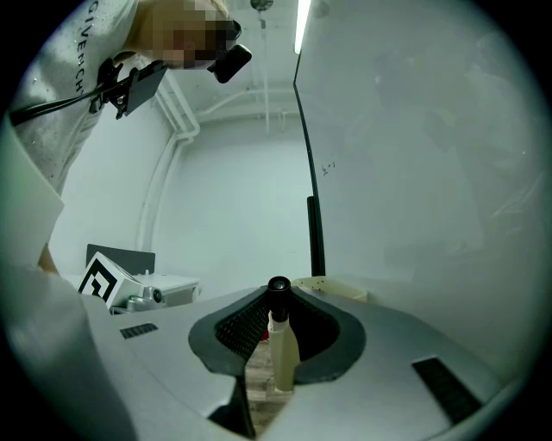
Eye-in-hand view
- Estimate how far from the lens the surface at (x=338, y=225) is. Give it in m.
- Around 0.19 m.
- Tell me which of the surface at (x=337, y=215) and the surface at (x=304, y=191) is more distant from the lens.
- The surface at (x=304, y=191).
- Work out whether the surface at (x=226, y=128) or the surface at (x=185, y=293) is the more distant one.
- The surface at (x=226, y=128).
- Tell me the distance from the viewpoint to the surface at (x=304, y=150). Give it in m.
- Around 1.93 m.
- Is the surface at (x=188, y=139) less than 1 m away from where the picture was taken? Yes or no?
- No.
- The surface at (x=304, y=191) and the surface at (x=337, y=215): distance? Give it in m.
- Around 1.64 m.
